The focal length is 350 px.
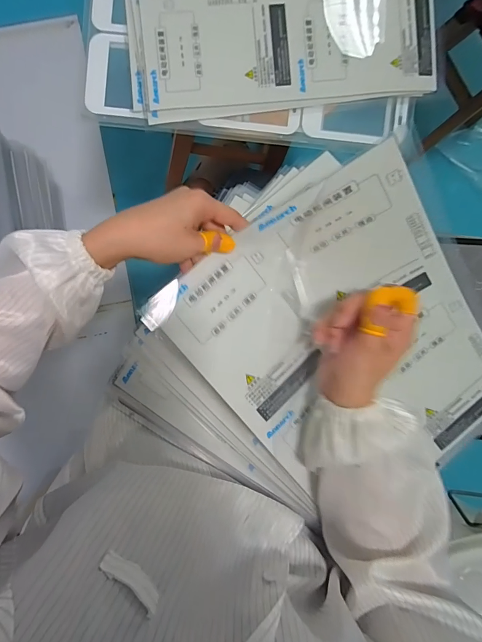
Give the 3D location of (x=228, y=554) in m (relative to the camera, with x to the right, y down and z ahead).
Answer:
(-0.015, 0.203, 0.308)

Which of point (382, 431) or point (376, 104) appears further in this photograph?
point (376, 104)

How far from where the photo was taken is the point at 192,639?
8.76 inches

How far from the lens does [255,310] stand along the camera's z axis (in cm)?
37.6

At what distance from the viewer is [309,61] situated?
0.442 metres

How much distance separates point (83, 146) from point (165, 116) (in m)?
0.876

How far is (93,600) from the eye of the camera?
20.4cm

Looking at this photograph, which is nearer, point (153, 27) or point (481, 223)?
point (153, 27)

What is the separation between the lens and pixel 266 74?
17.05 inches

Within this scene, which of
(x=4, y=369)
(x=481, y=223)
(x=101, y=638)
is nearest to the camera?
(x=101, y=638)

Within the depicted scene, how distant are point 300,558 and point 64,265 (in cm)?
37.2

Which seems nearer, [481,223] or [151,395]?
[151,395]

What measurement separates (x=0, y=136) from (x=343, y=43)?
624 mm

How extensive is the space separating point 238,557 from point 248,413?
12.8cm

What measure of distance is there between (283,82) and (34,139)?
927 millimetres

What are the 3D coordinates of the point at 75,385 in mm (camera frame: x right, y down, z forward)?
(-502, 192, 969)

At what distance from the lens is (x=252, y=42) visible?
42.7cm

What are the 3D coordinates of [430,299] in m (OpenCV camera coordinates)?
(0.201, -0.025, 0.418)

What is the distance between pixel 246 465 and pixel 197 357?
0.160m

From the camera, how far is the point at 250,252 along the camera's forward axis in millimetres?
366

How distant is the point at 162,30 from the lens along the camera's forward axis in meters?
0.407

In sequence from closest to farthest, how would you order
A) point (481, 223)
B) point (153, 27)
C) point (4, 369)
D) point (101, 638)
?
point (101, 638) → point (4, 369) → point (153, 27) → point (481, 223)

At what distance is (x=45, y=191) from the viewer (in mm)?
808
